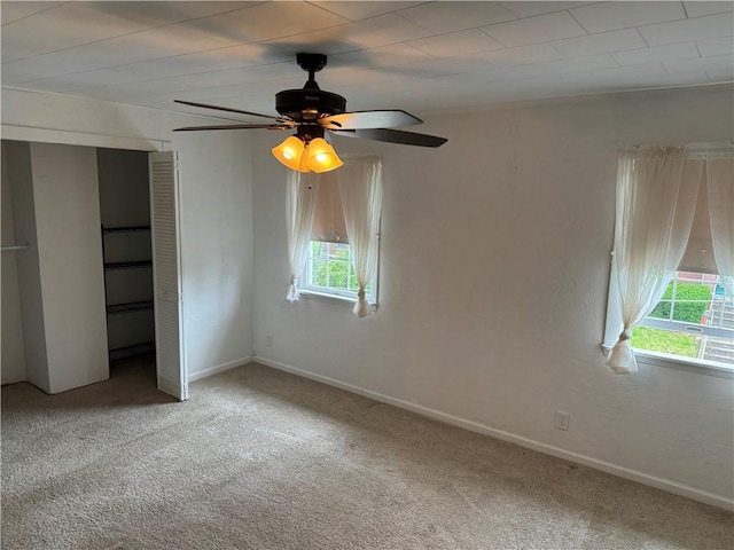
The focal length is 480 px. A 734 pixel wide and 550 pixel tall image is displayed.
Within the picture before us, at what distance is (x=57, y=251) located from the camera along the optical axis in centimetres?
412

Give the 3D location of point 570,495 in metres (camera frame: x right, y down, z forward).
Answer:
(1.24, 1.35, 2.96)

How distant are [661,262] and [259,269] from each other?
11.7 ft

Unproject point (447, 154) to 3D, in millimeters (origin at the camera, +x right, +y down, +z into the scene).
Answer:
(605, -905, 3615)

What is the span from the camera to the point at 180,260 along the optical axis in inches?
157

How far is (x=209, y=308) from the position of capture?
4688mm

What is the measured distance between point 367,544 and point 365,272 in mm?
2131

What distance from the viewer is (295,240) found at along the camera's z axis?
4.52m

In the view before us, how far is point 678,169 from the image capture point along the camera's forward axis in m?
2.79

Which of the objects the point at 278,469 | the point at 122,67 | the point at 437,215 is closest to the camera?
the point at 122,67

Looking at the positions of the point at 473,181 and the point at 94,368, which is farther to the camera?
the point at 94,368

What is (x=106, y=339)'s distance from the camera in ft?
14.9

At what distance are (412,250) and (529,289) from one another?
0.96 m

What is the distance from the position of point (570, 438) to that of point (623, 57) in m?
2.42

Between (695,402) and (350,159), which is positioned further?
(350,159)

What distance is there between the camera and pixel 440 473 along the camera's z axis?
3135 millimetres

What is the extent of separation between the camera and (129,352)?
5.25 meters

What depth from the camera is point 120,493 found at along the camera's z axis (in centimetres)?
281

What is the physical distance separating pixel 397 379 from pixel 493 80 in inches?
98.0

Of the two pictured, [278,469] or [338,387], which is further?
[338,387]

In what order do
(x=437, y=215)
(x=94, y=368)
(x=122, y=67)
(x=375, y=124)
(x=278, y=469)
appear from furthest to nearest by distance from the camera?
(x=94, y=368) → (x=437, y=215) → (x=278, y=469) → (x=122, y=67) → (x=375, y=124)

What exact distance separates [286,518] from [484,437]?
5.51 feet

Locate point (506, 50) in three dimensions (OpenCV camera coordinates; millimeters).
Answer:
(606, -975, 2102)
